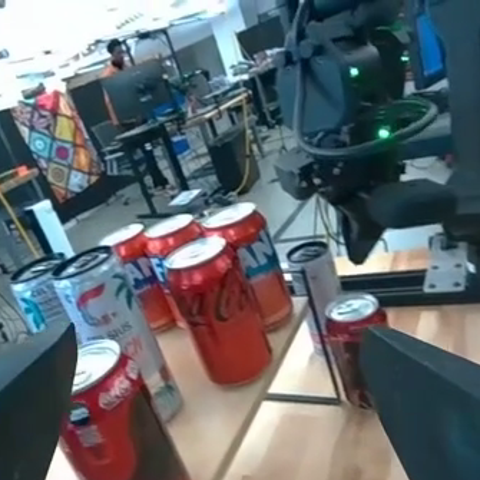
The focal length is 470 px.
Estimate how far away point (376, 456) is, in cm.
46.4
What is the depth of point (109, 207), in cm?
576.7
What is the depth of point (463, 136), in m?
0.556
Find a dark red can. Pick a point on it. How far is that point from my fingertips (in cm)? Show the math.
Where the fingertips would meet: at (220, 343), depth ≈ 11.0 cm
Dark red can: at (356, 313), depth ≈ 48.7 cm
Forward = object depth - fingertip depth = 48.7 - 11.0 = 37.7 cm
Right of the fingertips ≈ 17.7 cm
Down from the fingertips ≈ 3.4 cm
Straight-line distance = √(forward² + right² + down²) = √(37.7² + 17.7² + 3.4²) = 41.8 cm
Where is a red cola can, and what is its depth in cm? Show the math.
Pixel: (118, 446)
Edges: (69, 460), (158, 418)
Apparent size = √((158 - 69)² + (460 - 418)²) = 98 px
Actual size ≈ 5.8 cm
Depth = focal length × actual size / apparent size = 470 × 5.8 / 98 = 27.8 cm
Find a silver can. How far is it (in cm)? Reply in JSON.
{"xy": [92, 284], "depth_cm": 35.0}
